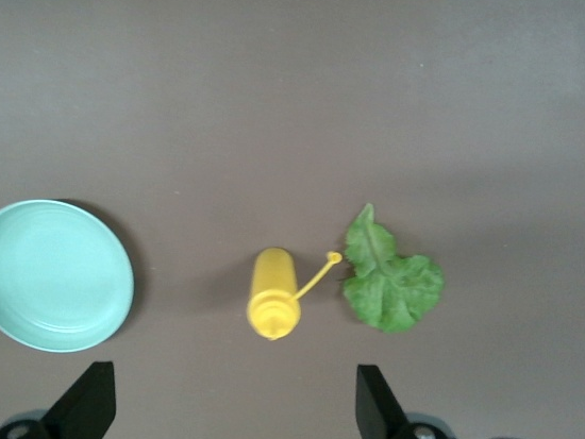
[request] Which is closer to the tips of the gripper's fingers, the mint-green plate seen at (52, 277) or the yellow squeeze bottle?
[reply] the yellow squeeze bottle
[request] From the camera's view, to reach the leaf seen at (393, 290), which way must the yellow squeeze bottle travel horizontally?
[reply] right
